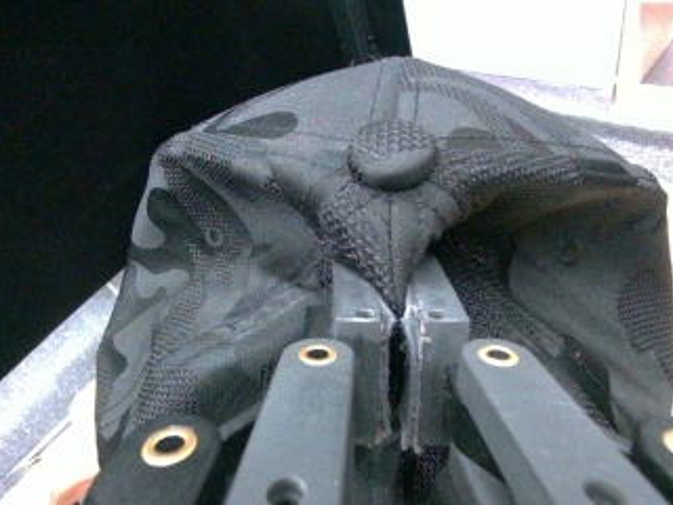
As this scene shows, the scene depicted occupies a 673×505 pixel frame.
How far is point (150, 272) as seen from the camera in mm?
164

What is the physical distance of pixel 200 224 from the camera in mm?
149

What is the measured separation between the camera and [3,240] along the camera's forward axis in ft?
4.115

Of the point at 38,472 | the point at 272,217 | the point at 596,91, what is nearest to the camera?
the point at 272,217

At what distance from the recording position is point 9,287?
132.0 cm

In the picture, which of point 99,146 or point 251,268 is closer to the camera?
point 251,268

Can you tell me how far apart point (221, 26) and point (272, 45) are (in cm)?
18.9

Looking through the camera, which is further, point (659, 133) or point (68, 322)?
point (68, 322)

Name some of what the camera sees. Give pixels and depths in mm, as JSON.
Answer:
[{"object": "cap", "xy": [392, 198], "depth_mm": 99}]

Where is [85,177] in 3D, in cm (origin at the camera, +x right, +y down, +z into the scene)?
(-73.0, -21.7, 133.2)

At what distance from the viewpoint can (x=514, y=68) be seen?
5.019ft

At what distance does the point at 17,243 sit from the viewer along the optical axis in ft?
4.205

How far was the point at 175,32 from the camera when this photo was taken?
52.34 inches

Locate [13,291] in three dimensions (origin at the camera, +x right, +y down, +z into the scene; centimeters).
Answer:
(-93.9, 11.3, 133.3)

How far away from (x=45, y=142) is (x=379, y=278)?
4.616 ft

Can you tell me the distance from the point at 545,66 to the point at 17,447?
198.7 cm

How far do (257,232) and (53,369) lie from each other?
166.4cm

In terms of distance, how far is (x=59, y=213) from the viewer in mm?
1326
